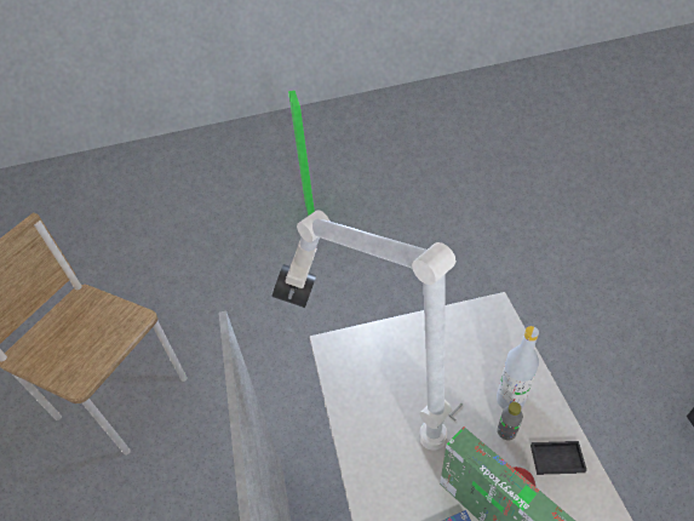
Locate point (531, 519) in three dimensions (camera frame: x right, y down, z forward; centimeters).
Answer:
(35.3, 49.9, 102.9)

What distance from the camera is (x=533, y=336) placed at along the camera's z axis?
1.22 meters

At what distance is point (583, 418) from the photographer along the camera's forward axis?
7.498ft

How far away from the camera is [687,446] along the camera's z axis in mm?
2169

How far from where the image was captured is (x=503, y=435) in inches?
53.35

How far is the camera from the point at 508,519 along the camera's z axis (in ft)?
3.64

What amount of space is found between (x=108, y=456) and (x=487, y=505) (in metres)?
1.75

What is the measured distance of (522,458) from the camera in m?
1.33

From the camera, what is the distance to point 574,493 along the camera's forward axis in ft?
4.13

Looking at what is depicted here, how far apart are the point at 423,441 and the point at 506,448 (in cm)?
21.1

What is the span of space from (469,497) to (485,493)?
87 mm

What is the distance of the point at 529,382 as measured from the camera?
1.32 m

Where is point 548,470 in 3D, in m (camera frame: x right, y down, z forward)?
(0.481, 0.506, 1.285)
